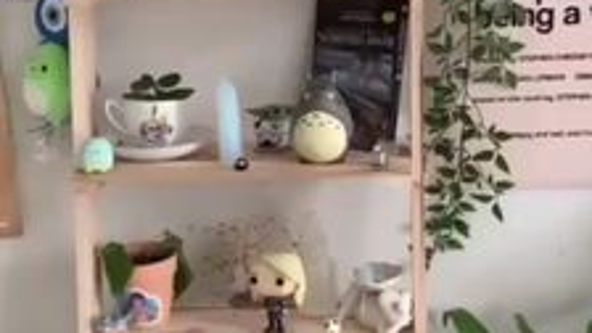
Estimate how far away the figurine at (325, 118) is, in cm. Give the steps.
Endpoints: (322, 81), (322, 165)
Real size ≈ 11.0 cm
Apparent size = 165 - 81 = 84 px
Focal length ≈ 1470 px
Distance from the camera = focal length × real size / apparent size = 1470 × 11.0 / 84 = 192.5 cm
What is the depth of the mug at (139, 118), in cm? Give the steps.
Endpoints: (104, 113), (182, 119)
Real size ≈ 10.2 cm
Apparent size = √((182 - 104)² + (119 - 113)²) = 78 px
Distance from the camera = focal length × real size / apparent size = 1470 × 10.2 / 78 = 192.2 cm
